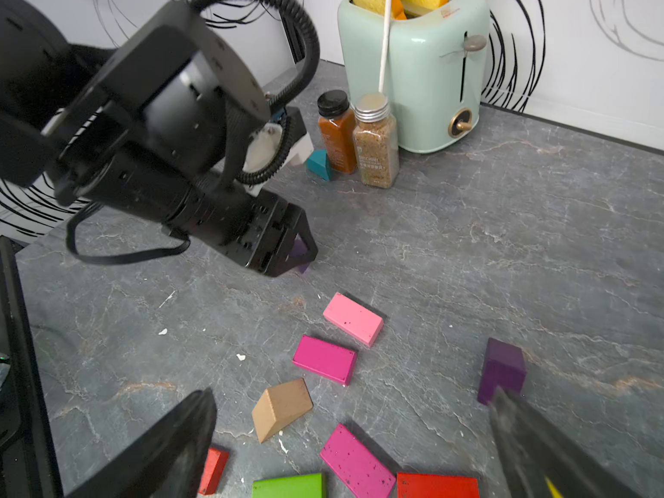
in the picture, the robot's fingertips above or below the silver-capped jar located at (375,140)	Below
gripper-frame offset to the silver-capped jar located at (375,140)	Right 1.0 inches, then up 1.2 inches, then forward 12.3 inches
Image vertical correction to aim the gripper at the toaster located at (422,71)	Up
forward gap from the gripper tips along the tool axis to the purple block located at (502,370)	4.4 inches
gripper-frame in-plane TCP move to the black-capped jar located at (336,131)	Left 1.0 inches, then up 1.3 inches
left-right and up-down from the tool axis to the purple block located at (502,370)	Right 4.9 inches, then down 4.5 inches
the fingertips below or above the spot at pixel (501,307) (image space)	Below
